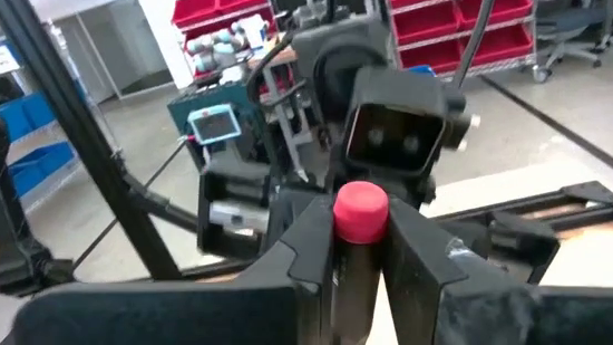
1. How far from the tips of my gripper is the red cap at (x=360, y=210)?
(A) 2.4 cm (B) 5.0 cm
(A)
